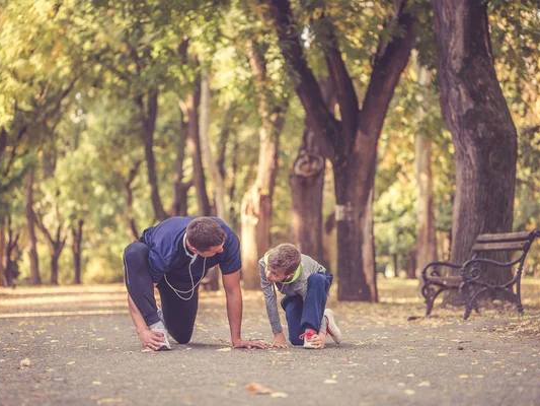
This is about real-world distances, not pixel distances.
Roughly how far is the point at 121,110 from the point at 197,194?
572cm

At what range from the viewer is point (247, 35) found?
20418 mm

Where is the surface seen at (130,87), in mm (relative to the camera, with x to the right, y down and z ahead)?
(-3527, -2901, 25974)

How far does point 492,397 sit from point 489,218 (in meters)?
10.5

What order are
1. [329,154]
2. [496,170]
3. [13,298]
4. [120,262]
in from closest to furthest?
[496,170] → [329,154] → [13,298] → [120,262]

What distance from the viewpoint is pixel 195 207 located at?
4927 cm

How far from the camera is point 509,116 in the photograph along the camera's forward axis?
54.2 ft

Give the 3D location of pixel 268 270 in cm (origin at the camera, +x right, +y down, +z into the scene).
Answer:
(-1, 59, 902)

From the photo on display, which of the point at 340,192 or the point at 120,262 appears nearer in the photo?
the point at 340,192

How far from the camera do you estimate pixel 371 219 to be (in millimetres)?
21856

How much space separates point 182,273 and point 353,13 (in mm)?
10966

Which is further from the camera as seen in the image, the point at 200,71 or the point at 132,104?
the point at 132,104

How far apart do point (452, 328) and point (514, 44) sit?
11294 mm

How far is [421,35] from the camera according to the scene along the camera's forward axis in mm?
21368

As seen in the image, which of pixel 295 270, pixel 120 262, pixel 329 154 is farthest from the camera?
pixel 120 262

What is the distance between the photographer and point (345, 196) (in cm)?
2152

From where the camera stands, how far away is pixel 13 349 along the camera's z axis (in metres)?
10.6

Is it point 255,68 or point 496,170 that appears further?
point 255,68

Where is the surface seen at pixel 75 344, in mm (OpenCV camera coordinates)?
(-2125, 1544, 11240)

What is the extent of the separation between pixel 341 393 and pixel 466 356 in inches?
108

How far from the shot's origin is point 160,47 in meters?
22.6

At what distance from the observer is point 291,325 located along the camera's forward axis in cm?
983

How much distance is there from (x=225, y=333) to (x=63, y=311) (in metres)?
9.25
